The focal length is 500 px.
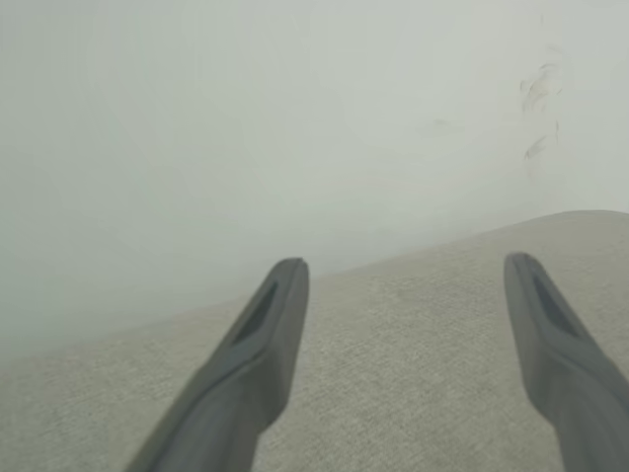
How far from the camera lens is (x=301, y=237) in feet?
1.758

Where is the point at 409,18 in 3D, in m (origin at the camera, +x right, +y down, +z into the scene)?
(0.098, -0.229, 0.510)

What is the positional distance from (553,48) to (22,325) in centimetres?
66.6

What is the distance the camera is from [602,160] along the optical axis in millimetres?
782

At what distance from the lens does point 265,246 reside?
20.40 inches

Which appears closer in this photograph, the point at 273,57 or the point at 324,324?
the point at 324,324

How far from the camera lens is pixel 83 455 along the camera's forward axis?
21.4cm

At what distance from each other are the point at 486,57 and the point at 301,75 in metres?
0.252

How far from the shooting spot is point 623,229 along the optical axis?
452 mm

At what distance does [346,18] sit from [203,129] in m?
0.171

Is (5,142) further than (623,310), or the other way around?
(5,142)

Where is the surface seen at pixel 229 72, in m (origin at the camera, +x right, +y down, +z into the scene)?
(-0.069, -0.138, 0.443)

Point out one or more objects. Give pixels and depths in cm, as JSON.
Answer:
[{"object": "pale wall", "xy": [190, 89], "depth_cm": 43.5}]

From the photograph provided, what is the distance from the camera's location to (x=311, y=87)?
0.484 metres

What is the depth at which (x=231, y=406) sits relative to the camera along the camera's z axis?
0.075 metres

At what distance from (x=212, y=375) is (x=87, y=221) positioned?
387 millimetres

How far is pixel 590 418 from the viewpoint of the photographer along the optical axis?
62mm

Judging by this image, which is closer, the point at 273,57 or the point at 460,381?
the point at 460,381
